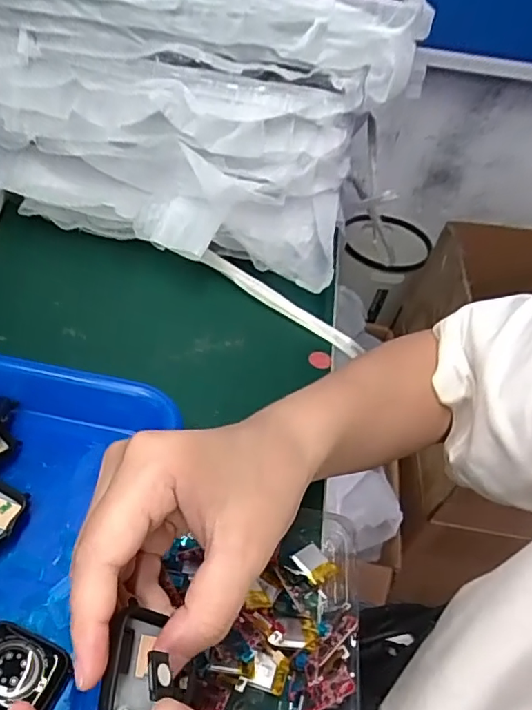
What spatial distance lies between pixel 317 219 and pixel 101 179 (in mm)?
168

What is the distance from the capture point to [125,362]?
0.384m

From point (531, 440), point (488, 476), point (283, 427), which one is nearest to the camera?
point (283, 427)

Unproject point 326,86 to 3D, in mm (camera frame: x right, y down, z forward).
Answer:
(31, -164, 427)

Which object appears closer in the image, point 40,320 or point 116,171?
point 40,320

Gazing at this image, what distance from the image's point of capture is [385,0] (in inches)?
16.14

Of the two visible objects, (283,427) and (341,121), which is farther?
(341,121)

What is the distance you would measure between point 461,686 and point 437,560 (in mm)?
727

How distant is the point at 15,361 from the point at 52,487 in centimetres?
8.0

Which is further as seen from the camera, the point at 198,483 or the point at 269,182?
the point at 269,182

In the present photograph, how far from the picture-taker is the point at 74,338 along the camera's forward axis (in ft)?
1.268

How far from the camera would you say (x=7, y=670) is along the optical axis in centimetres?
18.7

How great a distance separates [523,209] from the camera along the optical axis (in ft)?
4.394

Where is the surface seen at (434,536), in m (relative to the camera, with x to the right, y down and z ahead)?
(0.261, 0.301, 0.870)

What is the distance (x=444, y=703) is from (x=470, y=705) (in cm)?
1.4

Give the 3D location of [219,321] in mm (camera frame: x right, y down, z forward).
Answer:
(-40, -18, 423)

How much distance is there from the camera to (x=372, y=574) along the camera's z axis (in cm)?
78.9

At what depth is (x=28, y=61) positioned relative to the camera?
0.410m

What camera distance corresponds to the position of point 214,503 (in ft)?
0.619

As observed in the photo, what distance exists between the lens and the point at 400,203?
1.318 meters

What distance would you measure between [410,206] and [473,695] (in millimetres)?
1191

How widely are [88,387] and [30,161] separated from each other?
0.736 feet

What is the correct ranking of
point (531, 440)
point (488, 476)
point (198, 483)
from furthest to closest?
point (488, 476) → point (531, 440) → point (198, 483)
